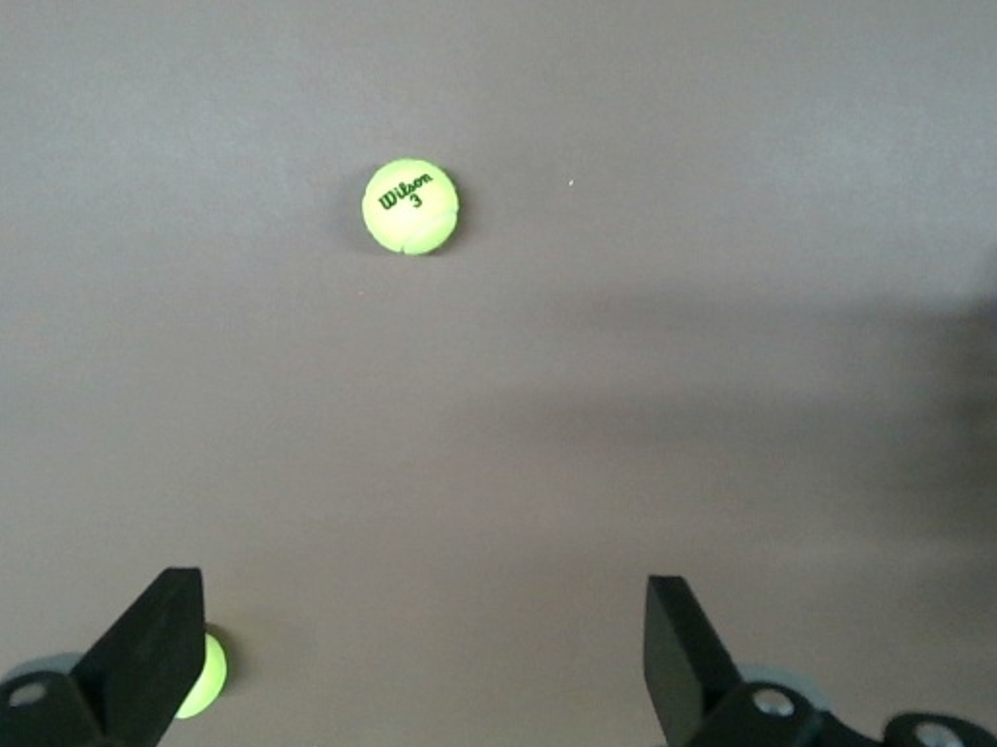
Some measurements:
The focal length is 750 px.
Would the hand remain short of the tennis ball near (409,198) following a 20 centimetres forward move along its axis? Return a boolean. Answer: True
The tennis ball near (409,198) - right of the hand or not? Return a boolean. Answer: False
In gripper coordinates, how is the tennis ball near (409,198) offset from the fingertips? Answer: Left by 3.4 centimetres, up by 12.4 centimetres, forward by 36.9 centimetres
